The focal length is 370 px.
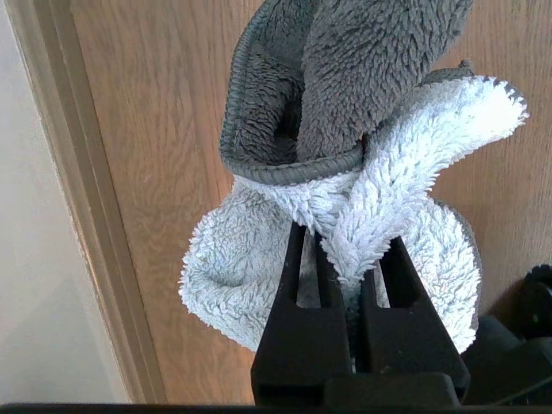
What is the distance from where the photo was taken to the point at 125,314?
1.753 feet

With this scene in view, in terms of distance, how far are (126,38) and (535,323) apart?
61.2 cm

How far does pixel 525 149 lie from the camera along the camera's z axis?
17.63 inches

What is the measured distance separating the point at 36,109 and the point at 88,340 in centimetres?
27.7

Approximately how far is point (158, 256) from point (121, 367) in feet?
0.55

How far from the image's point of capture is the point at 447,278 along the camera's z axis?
0.403 ft

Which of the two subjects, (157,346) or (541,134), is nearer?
(541,134)

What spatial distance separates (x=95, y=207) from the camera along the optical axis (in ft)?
1.52

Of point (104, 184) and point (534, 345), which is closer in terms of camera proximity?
point (534, 345)

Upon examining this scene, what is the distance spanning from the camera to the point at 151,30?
1.396ft

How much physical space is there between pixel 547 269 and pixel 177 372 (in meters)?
0.58

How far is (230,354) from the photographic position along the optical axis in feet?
2.03

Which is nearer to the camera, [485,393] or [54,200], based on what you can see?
[485,393]

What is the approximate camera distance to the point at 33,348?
0.39 meters

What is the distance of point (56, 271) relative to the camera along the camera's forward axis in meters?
0.42

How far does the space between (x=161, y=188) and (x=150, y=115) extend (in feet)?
0.31

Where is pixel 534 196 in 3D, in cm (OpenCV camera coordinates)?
(34.2, -1.4, 47.1)

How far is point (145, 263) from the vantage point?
552 mm

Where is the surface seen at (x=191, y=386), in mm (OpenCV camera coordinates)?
(-144, 309, 654)

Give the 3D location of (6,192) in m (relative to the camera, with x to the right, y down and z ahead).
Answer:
(-0.240, -0.012, 0.354)

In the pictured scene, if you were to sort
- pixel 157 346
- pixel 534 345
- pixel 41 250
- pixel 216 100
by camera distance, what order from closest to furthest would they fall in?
pixel 534 345, pixel 41 250, pixel 216 100, pixel 157 346

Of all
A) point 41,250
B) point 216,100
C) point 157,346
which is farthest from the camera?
point 157,346

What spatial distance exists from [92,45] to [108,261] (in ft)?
0.83
